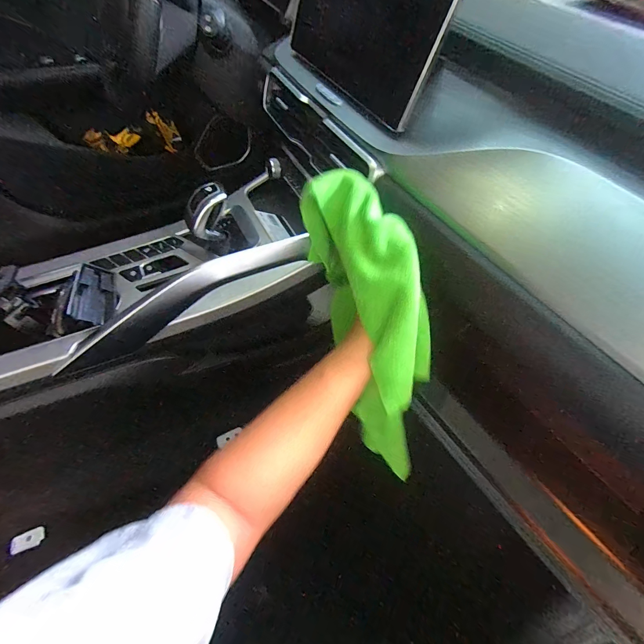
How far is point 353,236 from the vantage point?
33.4 cm

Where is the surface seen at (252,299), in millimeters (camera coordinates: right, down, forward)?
(-103, -34, 492)

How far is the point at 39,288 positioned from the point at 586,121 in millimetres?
666

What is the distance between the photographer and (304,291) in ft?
2.095

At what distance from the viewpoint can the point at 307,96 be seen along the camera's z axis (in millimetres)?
451

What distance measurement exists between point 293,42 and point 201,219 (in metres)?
0.291

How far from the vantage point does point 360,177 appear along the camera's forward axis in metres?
0.340

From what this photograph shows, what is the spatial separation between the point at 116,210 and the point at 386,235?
46.61 inches

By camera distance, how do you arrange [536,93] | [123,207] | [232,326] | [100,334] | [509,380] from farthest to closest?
[123,207] → [232,326] → [100,334] → [509,380] → [536,93]

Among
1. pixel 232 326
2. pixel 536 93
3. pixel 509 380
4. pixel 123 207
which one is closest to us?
pixel 536 93

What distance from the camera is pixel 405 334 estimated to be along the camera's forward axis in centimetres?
31.6

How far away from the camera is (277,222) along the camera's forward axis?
1.805ft

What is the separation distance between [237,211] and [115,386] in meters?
0.338

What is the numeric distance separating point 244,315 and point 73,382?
0.267 meters

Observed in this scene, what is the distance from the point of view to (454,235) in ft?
1.060

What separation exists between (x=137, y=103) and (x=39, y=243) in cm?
47.5

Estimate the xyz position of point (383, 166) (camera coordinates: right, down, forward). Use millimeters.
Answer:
(69, -174, 374)

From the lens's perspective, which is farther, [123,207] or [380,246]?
[123,207]

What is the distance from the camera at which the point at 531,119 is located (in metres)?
0.312

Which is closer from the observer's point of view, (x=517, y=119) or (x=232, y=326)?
(x=517, y=119)

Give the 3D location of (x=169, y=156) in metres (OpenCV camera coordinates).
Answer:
(-0.489, -0.530, 1.075)

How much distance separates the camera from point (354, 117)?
40.3cm
